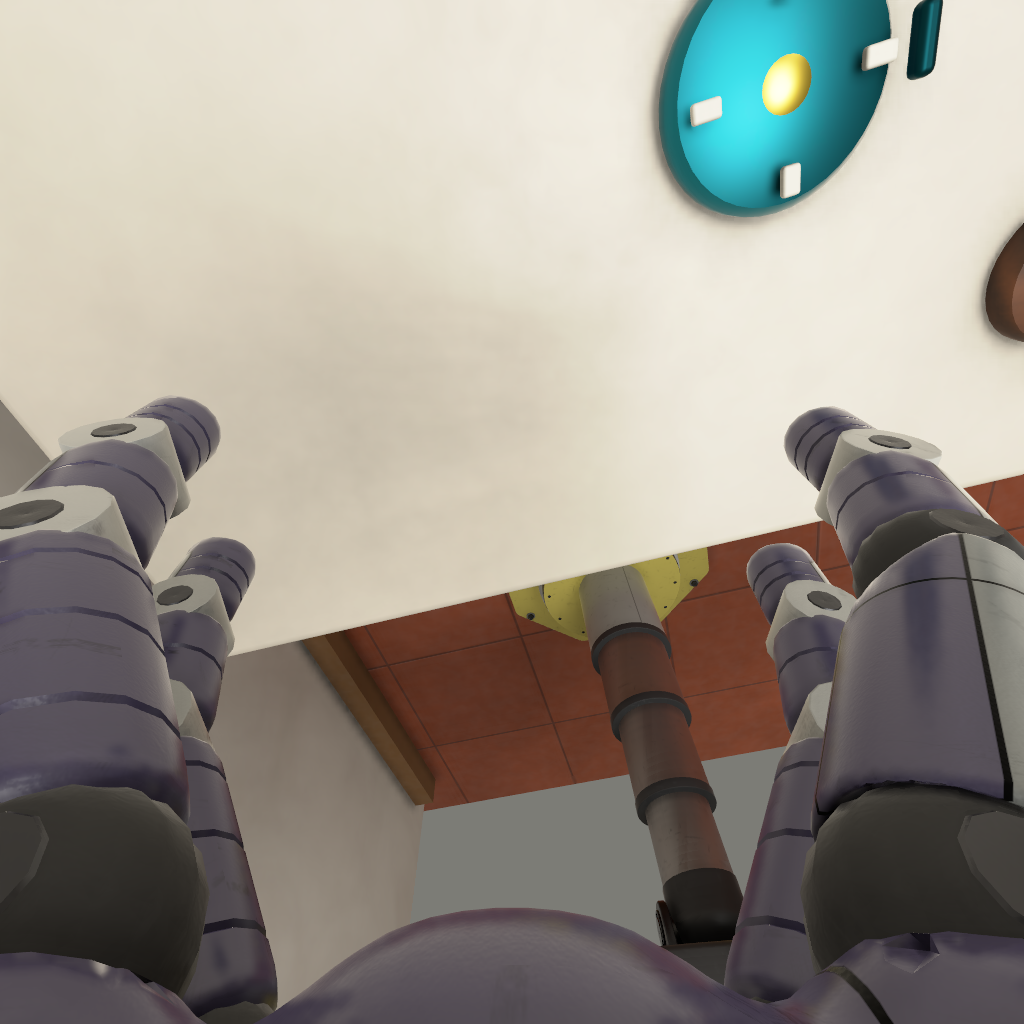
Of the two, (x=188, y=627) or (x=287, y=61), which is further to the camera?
(x=287, y=61)

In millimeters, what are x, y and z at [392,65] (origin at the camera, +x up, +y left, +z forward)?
(252, 68, 286)

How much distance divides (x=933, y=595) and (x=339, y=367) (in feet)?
1.216

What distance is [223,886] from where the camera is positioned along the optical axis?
0.099 m

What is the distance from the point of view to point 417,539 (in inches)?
17.89

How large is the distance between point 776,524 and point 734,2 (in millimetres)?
358

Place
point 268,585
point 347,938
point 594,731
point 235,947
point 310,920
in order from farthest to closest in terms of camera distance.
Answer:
point 594,731
point 347,938
point 310,920
point 268,585
point 235,947

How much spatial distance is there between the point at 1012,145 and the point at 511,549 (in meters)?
0.432

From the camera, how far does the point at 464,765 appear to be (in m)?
1.944

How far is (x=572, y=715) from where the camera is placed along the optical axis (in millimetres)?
1804

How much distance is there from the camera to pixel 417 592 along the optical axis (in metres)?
0.486

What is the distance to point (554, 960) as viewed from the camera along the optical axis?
37mm

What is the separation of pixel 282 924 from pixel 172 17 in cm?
151.3

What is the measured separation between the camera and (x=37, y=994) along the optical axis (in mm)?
37

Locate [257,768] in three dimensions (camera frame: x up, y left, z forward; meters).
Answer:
(-0.598, 0.593, 1.180)

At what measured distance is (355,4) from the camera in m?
0.273

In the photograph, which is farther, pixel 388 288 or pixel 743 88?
pixel 388 288

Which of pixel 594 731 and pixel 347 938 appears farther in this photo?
pixel 594 731

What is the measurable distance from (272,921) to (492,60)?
1.511m

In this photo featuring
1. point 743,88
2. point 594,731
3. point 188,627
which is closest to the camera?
point 188,627

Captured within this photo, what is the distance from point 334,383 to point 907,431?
45.6cm

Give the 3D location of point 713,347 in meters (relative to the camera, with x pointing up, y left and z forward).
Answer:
(0.121, -0.148, 0.372)

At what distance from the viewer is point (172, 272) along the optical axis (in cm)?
33.8
